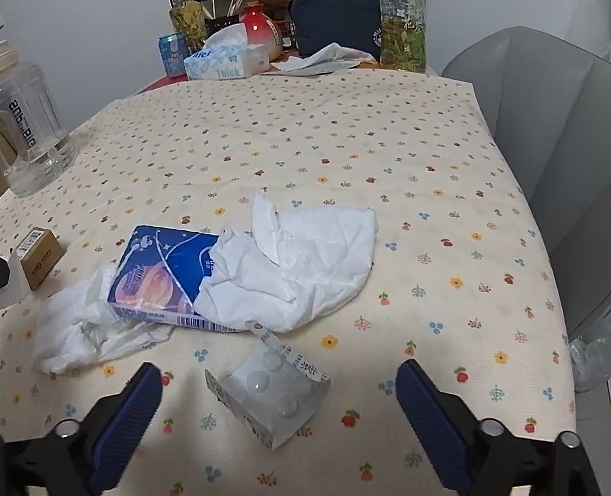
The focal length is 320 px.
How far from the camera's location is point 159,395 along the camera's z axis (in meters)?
0.098

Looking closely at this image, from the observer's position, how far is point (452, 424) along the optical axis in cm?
6.9

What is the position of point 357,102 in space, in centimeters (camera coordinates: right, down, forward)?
(6.6, -18.0, 36.2)

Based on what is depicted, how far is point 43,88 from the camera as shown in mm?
270

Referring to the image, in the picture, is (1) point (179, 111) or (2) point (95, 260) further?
(1) point (179, 111)

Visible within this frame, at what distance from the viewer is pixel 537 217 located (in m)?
0.432

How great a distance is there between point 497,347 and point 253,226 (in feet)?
0.472

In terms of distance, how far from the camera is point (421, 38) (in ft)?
1.452

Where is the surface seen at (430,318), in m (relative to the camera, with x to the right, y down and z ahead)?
(0.064, 0.035, 0.150)

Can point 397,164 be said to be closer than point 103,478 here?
No

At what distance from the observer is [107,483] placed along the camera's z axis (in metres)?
0.052

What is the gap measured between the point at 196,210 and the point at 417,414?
7.74 inches

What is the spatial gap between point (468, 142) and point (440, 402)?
293 mm

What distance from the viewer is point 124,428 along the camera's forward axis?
0.227 feet

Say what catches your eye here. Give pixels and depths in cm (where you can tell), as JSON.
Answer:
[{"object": "clear blister pack", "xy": [272, 388]}, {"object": "blue tissue packet", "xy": [161, 277], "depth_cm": 14.6}]

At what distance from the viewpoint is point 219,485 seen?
0.098 metres

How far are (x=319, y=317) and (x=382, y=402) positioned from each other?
5.3cm

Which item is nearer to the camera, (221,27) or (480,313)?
(480,313)
